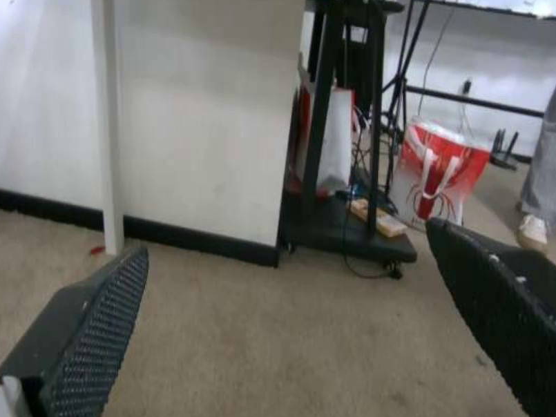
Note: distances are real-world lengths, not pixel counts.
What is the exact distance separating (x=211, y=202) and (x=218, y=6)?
0.379m

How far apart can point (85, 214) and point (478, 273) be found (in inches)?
41.17

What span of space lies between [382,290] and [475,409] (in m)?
0.334

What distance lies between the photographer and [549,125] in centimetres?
160.4

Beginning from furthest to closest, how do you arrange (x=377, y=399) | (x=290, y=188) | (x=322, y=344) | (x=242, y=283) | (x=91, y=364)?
1. (x=290, y=188)
2. (x=242, y=283)
3. (x=322, y=344)
4. (x=377, y=399)
5. (x=91, y=364)

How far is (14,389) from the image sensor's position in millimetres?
61

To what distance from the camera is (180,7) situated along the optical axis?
796 mm

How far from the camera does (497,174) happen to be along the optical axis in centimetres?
254.2

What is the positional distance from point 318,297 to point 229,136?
0.399 meters

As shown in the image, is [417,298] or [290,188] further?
[290,188]

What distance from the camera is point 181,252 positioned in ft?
3.119

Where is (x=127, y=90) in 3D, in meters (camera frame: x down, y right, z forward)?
(-0.229, -0.388, 0.848)

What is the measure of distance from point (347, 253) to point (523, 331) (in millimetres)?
978

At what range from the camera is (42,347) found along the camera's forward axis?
0.227ft

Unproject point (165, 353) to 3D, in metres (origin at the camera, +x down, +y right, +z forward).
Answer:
(0.219, -0.226, 0.664)

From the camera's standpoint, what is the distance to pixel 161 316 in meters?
0.742

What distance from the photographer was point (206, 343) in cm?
70.9

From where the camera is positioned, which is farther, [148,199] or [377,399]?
[148,199]

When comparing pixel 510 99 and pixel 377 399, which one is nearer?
pixel 377 399

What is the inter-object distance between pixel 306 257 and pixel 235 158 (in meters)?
0.337

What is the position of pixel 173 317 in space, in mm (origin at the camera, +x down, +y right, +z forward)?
(186, -237, 749)

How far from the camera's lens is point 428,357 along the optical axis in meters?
0.808

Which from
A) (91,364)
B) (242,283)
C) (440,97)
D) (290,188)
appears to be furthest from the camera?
(440,97)
